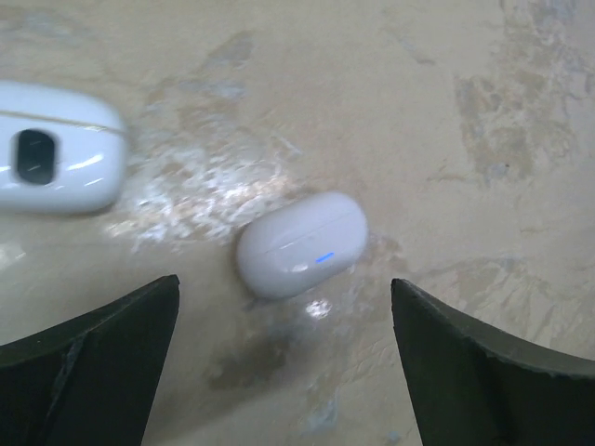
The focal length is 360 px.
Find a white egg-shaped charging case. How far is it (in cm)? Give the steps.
Location: (302, 243)
Endpoints: (241, 274), (363, 213)
Size in the image = √((363 - 241)² + (274 - 213)²) = 136 px
True size ≈ 6.5 cm
Depth = focal length · true size / size in the image = 360 · 6.5 / 136 = 17.2 cm
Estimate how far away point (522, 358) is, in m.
0.068
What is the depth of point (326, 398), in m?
0.183
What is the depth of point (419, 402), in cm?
10.9
